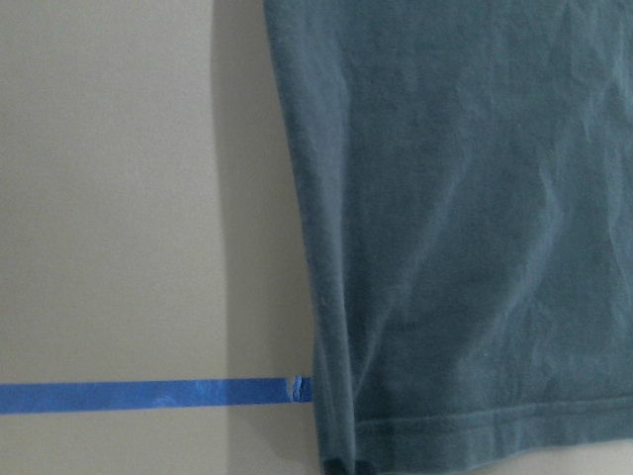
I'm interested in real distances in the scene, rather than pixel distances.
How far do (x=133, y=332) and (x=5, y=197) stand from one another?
0.06 metres

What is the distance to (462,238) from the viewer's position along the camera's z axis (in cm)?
21.9

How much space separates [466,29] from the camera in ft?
0.77

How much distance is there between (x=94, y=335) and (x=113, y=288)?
0.058ft

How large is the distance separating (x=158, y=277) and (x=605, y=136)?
0.25 metres

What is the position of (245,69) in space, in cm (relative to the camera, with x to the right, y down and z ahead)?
(-3.0, -7.1, 19.3)

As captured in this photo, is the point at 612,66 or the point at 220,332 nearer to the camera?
the point at 220,332

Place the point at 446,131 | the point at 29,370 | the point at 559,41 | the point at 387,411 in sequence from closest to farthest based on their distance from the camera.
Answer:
1. the point at 29,370
2. the point at 387,411
3. the point at 446,131
4. the point at 559,41

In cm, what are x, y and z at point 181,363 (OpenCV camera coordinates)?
(-5.1, 4.6, 17.2)

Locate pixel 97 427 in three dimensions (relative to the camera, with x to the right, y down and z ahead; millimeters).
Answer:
(-77, 65, 160)

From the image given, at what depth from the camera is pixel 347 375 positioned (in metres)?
0.19

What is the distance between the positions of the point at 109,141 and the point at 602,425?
0.27 metres

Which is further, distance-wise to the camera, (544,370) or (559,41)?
(559,41)

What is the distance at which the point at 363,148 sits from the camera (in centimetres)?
20.8

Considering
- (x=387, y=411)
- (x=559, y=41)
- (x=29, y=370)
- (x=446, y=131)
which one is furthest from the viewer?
(x=559, y=41)

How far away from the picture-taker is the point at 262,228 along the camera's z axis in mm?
188

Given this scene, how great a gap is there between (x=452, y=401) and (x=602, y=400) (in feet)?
0.31

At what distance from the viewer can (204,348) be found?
0.18 metres

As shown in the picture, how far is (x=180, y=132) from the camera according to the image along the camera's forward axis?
0.595 feet

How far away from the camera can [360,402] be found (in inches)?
7.55

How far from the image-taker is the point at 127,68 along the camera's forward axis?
177 millimetres

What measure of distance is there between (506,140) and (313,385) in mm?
156
